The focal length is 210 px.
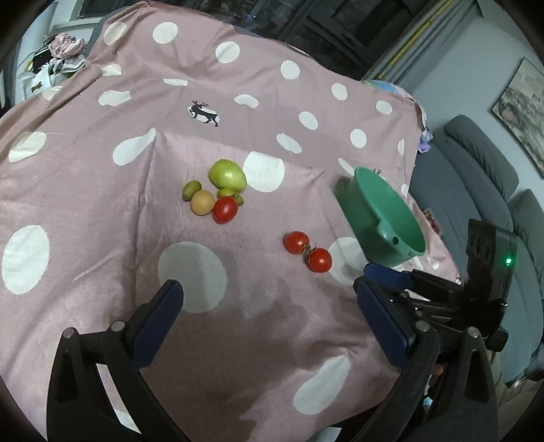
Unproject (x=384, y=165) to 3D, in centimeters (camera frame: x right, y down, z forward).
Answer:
(40.3, -20.7, 66.0)

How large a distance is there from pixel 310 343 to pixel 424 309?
0.11 meters

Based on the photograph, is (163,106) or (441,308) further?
(163,106)

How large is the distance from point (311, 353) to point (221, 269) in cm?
11.7

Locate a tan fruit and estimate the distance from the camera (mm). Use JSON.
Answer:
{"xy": [202, 203], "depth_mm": 208}

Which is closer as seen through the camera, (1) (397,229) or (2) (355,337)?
(2) (355,337)

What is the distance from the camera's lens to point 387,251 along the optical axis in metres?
0.28

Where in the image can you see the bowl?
[383, 217]

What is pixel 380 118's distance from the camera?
0.63 metres

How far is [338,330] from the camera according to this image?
0.20m

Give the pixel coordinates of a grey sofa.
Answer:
[482, 176]

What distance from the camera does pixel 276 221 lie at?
27.4 centimetres

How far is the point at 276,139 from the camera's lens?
0.43 m

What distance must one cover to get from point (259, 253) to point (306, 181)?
168 mm

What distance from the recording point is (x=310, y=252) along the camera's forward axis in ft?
0.80

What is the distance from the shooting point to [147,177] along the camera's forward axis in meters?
0.18

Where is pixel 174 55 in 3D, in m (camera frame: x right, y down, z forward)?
(-0.253, -0.428, 0.363)

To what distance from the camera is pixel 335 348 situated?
16.0 centimetres

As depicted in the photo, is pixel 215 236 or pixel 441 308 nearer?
pixel 441 308

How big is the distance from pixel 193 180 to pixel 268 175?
0.375ft
